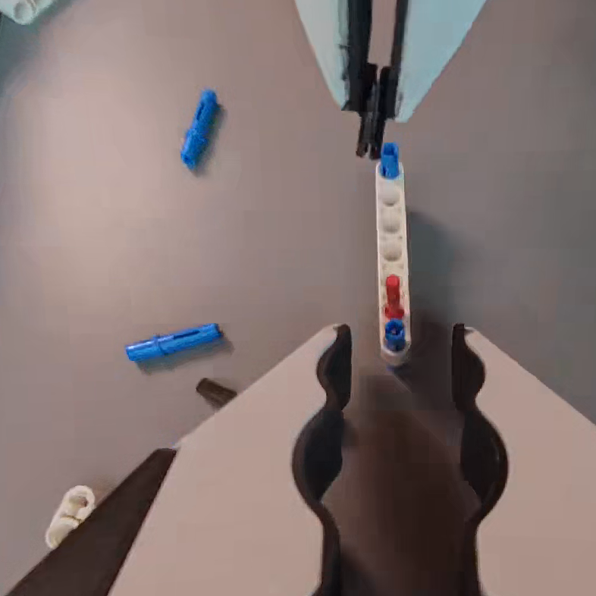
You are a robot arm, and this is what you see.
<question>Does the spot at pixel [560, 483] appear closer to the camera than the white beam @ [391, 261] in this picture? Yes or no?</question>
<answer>Yes.</answer>
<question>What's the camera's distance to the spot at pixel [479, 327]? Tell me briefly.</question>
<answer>Looking through the camera, the spot at pixel [479, 327] is about 15.9 cm away.</answer>
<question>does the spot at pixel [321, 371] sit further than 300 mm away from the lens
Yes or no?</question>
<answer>No.</answer>
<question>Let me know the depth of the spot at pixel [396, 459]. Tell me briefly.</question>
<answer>The depth of the spot at pixel [396, 459] is 14.7 cm.</answer>
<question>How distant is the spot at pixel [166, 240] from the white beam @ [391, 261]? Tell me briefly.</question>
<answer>Straight-line distance, the white beam @ [391, 261] to the spot at pixel [166, 240]: 6.9 cm.</answer>
